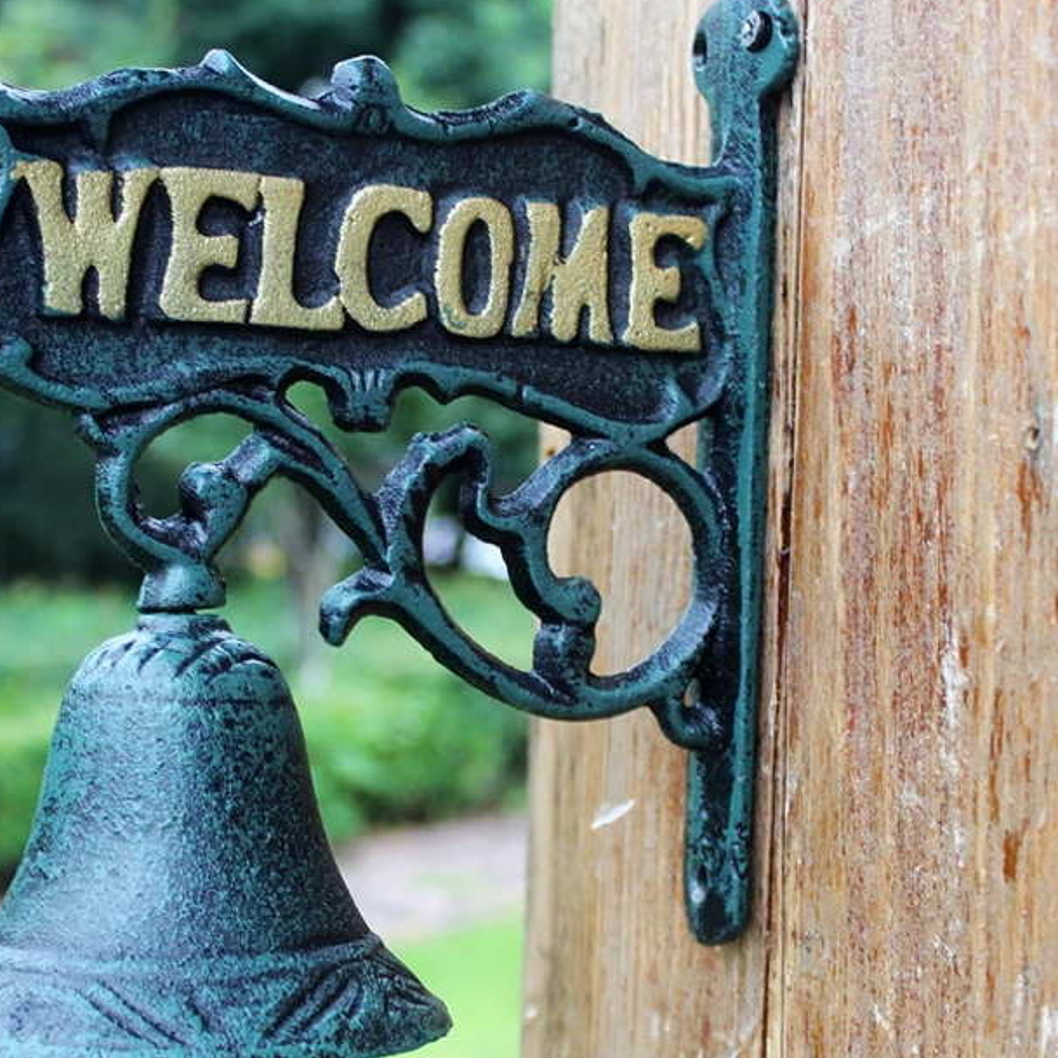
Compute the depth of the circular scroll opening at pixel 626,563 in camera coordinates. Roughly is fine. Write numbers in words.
Five hundred seventy-three millimetres
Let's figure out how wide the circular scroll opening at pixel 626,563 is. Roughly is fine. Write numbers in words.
Twenty-nine millimetres
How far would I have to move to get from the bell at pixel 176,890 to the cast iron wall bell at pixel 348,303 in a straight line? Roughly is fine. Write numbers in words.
One hundred eight millimetres
